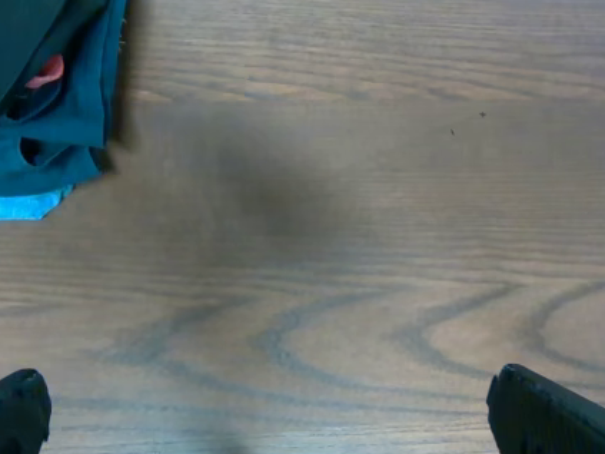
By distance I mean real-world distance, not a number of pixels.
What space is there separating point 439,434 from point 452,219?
17.0cm

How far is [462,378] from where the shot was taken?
14.00 inches

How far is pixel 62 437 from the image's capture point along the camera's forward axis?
30.6 cm

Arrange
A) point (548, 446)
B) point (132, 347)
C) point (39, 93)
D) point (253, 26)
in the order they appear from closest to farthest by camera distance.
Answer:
point (548, 446) → point (39, 93) → point (132, 347) → point (253, 26)

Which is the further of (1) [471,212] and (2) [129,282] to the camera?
(1) [471,212]

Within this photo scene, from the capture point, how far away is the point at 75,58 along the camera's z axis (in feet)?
1.061

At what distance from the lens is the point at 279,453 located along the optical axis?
1.053 ft

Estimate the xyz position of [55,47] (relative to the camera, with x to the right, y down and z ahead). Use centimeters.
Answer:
(-15.2, -11.0, 27.4)

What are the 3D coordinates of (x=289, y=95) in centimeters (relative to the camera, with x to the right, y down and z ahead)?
(-1.3, -12.1, 42.6)

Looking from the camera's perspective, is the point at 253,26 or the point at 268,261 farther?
the point at 253,26

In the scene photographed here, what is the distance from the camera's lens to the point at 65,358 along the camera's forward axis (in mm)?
323

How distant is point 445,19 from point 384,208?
0.742 feet

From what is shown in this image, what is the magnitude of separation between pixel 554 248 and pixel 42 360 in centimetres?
41.5

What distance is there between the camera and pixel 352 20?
18.37 inches

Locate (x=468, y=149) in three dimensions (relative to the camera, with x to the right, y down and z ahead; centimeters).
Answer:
(14.9, -7.0, 42.9)

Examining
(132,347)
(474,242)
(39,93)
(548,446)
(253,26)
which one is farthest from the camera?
(253,26)

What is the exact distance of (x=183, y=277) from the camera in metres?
0.355

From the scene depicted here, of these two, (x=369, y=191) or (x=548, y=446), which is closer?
(x=548, y=446)

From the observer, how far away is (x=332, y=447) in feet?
1.071

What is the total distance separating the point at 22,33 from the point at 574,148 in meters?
0.455

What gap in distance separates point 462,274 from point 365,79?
0.199m

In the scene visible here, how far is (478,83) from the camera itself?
1.500 ft

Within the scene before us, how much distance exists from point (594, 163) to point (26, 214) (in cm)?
49.3
